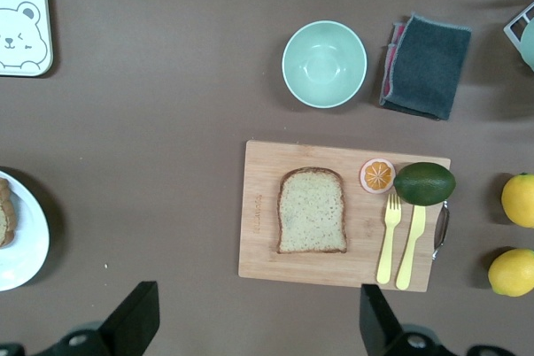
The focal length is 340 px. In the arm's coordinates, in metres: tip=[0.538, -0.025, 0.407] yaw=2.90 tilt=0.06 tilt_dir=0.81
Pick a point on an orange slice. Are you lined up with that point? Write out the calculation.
Orange slice: at (376, 172)
Where the gripper would land: (283, 162)
Gap right in the picture: about 0.149 m
Gap up in the picture: about -0.016 m
Picture right, in the arm's axes = (cos(yaw), sin(yaw)) = (cos(2.90), sin(2.90)) = (-0.971, 0.239)
Picture up, in the arm's axes = (-sin(yaw), cos(yaw)) = (-0.239, -0.971)
Move = gap right * picture right + gap up * picture up = 0.149 * (-0.971, 0.239) + (-0.016) * (-0.239, -0.971) = (-0.141, 0.051) m
Goal = tip + move = (0.538, -0.025) + (-0.141, 0.051) = (0.397, 0.026) m
Length of the move = sqrt((-0.141)^2 + 0.051^2) = 0.150 m
Lined up (within 0.02 m)? 0.150 >= 0.02, so no
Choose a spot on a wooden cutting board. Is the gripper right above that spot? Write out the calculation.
Wooden cutting board: at (270, 160)
Where the gripper would land: (283, 162)
Gap right in the picture: about -0.022 m
Gap up in the picture: about 0.004 m
Picture right, in the arm's axes = (cos(yaw), sin(yaw)) = (cos(2.90), sin(2.90)) = (-0.971, 0.239)
Picture up, in the arm's axes = (-sin(yaw), cos(yaw)) = (-0.239, -0.971)
Move = gap right * picture right + gap up * picture up = -0.022 * (-0.971, 0.239) + 0.004 * (-0.239, -0.971) = (0.020, -0.009) m
Goal = tip + move = (0.538, -0.025) + (0.020, -0.009) = (0.558, -0.034) m
Length of the move = sqrt(0.020^2 + (-0.009)^2) = 0.022 m
Lined up (within 0.02 m)? 0.022 >= 0.02, so no
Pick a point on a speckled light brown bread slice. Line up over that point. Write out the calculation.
Speckled light brown bread slice: at (312, 194)
Where the gripper would land: (283, 162)
Gap right in the picture: about 0.045 m
Gap up in the picture: about -0.048 m
Picture right, in the arm's axes = (cos(yaw), sin(yaw)) = (cos(2.90), sin(2.90)) = (-0.971, 0.239)
Picture up, in the arm's axes = (-sin(yaw), cos(yaw)) = (-0.239, -0.971)
Move = gap right * picture right + gap up * picture up = 0.045 * (-0.971, 0.239) + (-0.048) * (-0.239, -0.971) = (-0.032, 0.057) m
Goal = tip + move = (0.538, -0.025) + (-0.032, 0.057) = (0.506, 0.032) m
Length of the move = sqrt((-0.032)^2 + 0.057^2) = 0.065 m
Lined up to begin with (within 0.02 m)? 0.065 >= 0.02, so no
